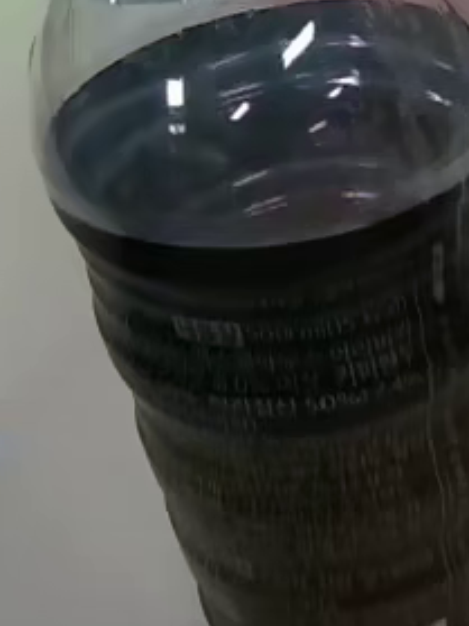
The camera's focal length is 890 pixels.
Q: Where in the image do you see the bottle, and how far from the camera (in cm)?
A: (290, 176), 10.2 centimeters
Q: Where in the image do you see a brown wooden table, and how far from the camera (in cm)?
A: No brown wooden table in this image
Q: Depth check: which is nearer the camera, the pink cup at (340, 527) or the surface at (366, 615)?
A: Not in frame
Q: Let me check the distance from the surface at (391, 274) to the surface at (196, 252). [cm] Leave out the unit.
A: 2.4
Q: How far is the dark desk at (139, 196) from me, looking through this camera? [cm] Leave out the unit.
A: No dark desk in view
